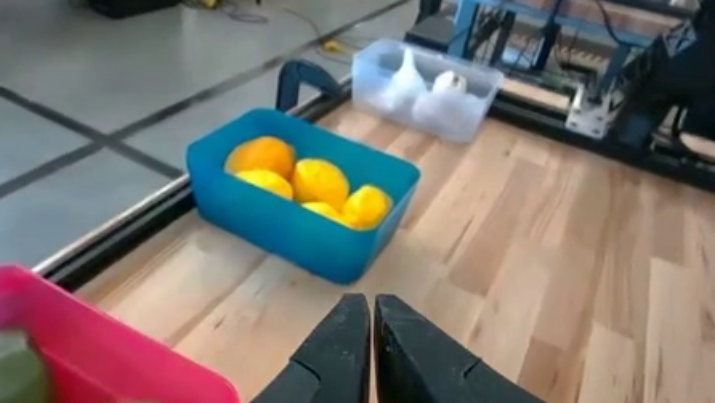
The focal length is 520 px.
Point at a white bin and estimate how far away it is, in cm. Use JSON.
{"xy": [446, 113], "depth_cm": 66.7}
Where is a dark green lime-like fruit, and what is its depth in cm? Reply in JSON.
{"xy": [0, 373], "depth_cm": 28.1}
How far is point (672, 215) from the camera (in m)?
0.60
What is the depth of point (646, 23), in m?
1.43
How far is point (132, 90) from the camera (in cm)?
259.5
